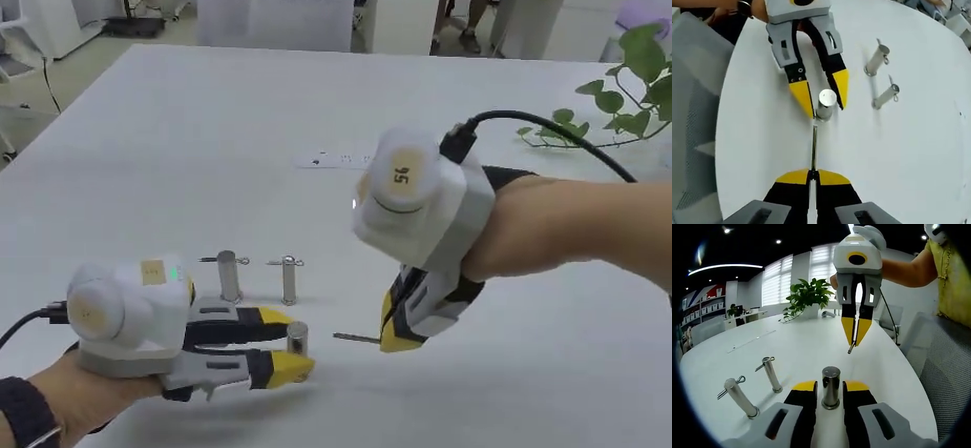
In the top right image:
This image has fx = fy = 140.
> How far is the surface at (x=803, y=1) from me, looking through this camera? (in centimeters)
~10.1 centimeters
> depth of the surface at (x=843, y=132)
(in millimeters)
~199 millimeters
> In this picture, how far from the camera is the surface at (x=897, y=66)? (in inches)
~9.7 inches
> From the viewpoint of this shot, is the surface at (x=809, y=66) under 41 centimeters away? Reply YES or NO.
YES
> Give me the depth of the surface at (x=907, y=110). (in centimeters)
~21.7 centimeters
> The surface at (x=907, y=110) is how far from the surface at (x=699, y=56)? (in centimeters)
~41.6 centimeters
